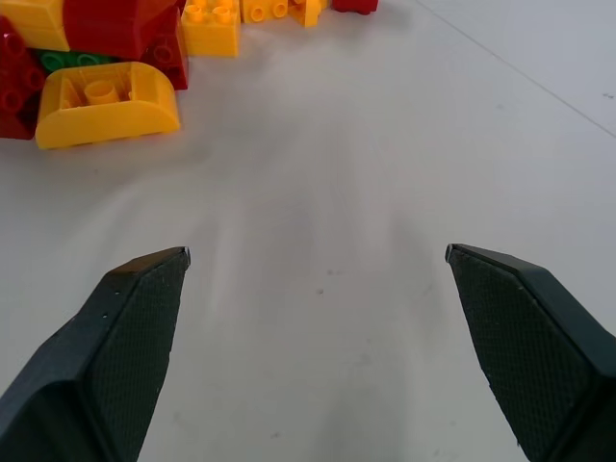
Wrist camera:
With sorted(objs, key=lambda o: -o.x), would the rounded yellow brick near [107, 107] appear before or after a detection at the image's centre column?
After
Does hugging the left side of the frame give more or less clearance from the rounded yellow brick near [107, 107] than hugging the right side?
Less
